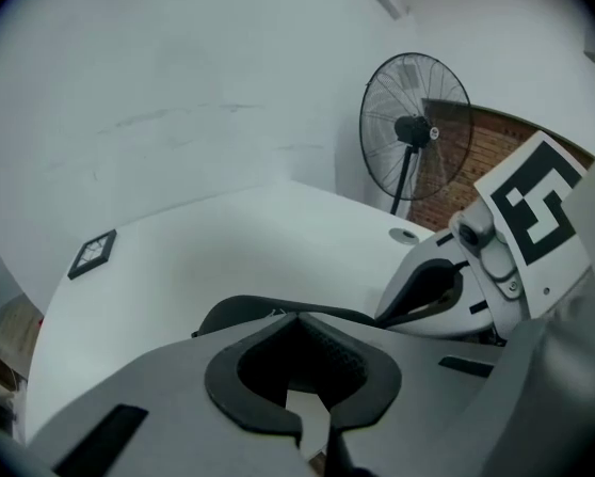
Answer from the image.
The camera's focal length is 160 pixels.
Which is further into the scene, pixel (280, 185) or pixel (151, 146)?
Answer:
Of the two, pixel (280, 185) and pixel (151, 146), the farther is pixel (280, 185).
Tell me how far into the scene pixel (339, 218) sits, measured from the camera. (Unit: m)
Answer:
Pixel (339, 218) is at a depth of 0.380 m.
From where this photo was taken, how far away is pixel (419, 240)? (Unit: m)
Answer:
Looking through the camera, pixel (419, 240) is about 0.302 m away.
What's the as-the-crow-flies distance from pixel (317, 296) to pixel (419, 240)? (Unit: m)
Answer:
The estimated distance from pixel (419, 240) to pixel (317, 296) is 0.269 m.
